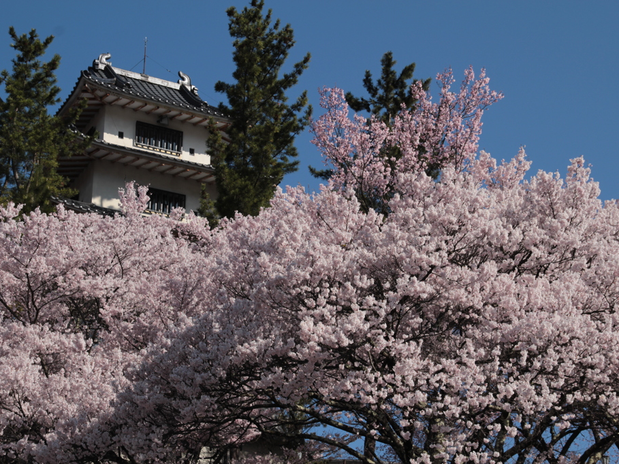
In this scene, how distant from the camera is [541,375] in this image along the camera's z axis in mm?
10910

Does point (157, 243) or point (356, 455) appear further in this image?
point (157, 243)

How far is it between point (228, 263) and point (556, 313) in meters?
5.81

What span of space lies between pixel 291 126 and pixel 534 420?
19.7m

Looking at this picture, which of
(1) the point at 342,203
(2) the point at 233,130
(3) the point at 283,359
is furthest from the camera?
(2) the point at 233,130

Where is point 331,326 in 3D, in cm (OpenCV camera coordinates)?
(33, 139, 1050)

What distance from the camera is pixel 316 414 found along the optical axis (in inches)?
470

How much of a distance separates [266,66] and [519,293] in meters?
20.0

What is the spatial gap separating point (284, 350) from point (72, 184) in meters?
24.4

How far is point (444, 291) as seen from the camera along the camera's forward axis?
1113cm

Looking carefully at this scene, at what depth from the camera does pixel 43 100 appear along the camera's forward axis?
26.3 m

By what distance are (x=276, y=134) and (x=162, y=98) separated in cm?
601

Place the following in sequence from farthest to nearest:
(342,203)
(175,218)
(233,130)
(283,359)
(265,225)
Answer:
1. (233,130)
2. (175,218)
3. (265,225)
4. (342,203)
5. (283,359)

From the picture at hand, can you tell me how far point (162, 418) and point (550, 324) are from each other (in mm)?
6546

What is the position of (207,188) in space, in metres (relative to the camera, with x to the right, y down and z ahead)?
(-4.58, -1.94, 32.13)

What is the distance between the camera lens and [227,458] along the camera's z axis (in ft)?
56.4

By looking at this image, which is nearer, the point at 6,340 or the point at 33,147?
the point at 6,340

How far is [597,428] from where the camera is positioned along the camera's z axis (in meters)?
12.5

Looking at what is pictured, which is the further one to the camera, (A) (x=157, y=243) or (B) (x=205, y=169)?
(B) (x=205, y=169)

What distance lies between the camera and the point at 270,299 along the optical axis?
1164 centimetres

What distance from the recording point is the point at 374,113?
93.2ft

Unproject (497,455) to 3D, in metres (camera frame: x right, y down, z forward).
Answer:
(2.68, 3.19, 10.15)

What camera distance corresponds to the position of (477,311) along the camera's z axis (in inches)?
455
